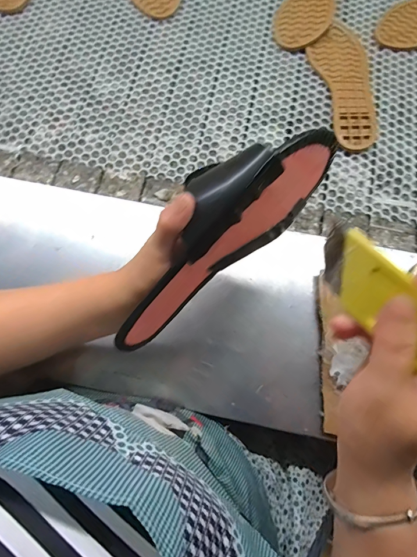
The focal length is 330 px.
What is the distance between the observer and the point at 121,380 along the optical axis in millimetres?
400

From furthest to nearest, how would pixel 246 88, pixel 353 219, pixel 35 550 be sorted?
pixel 246 88 > pixel 353 219 > pixel 35 550

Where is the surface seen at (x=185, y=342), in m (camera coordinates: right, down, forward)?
(-0.028, 0.079, 0.417)

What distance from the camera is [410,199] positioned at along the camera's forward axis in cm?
46.2

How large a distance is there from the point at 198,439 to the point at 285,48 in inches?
23.60

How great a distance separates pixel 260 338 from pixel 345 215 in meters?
0.216

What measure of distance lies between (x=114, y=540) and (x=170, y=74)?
1.916ft

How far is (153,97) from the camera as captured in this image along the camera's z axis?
51.3 centimetres

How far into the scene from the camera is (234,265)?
16.68 inches

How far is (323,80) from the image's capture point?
509mm

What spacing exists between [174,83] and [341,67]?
27.4cm

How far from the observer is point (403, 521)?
214 millimetres

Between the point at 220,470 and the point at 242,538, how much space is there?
12.1cm

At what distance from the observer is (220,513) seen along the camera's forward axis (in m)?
0.223

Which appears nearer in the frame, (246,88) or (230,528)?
(230,528)

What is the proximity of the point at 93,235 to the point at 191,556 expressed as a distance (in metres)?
0.365

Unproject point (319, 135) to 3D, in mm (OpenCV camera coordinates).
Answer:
(82, -106, 236)

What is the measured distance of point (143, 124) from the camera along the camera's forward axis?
0.500m

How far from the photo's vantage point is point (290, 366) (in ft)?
1.297

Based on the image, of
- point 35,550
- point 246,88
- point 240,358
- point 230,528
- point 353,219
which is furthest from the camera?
point 246,88

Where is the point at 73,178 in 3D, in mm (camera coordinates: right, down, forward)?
(-200, -149, 482)

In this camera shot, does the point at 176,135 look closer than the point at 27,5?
Yes
